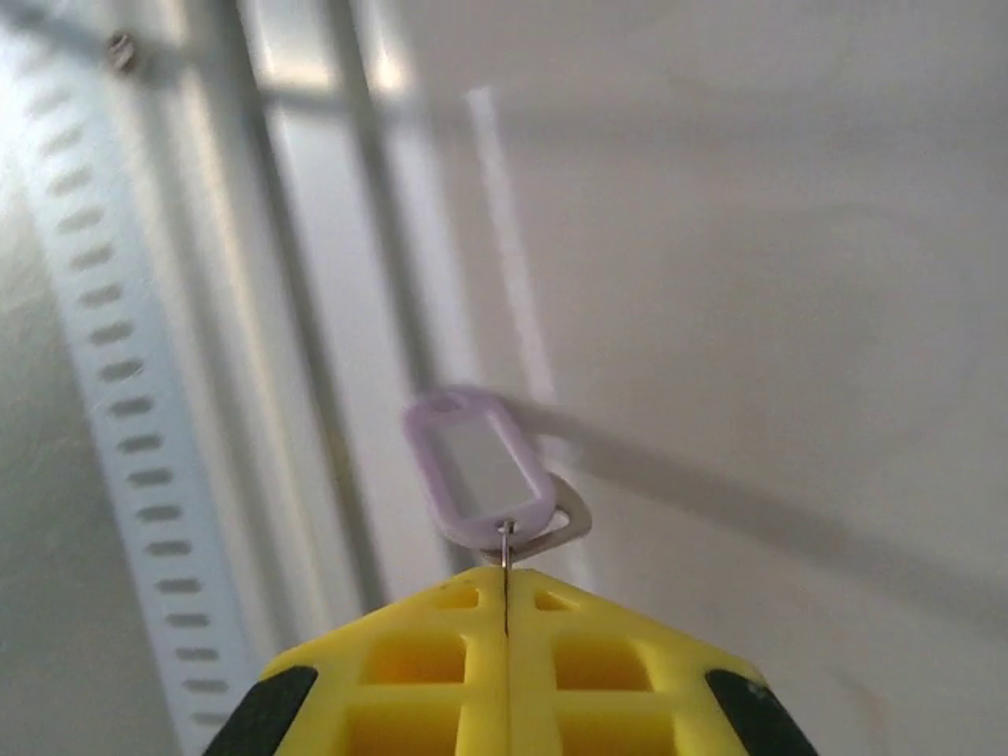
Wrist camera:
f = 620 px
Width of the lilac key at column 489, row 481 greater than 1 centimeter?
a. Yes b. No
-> a. Yes
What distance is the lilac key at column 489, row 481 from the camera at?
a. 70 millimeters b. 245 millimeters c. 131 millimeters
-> c. 131 millimeters
